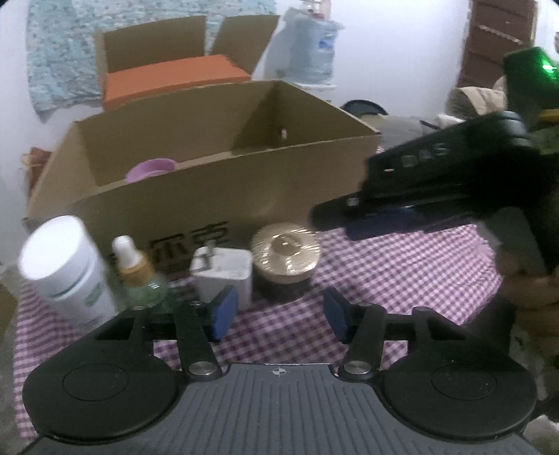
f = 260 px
**How far is the spot at (128, 405) from the spot at (365, 50) (cm)? Just the number.**
212.4

**What is the depth value of the spot at (386, 31) (cm)? Just the number.**
145.2

**Camera-to-spot at (100, 226) range (cm)? Just the number.**
15.0

**How far is the spot at (153, 50) from me, looking through this camera (cm)? Just the number.**
74.1

**Quick one: depth of the spot at (425, 93) (cm)? Just the number.**
207.0

**depth of the spot at (365, 50)
(Unit: cm) Just the number.**
152.7

**Need depth of the spot at (206, 365) from the camera. (Unit: cm) Just the number.**
6.2

**What's the camera's distance to the spot at (128, 405) (cm)? Just the number.**
4.3

